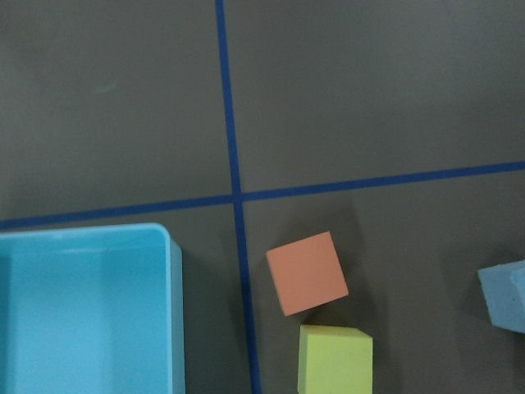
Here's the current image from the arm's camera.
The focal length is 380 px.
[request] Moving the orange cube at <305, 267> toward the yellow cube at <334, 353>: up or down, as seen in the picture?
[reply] Down
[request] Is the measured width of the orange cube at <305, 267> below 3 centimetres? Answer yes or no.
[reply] No
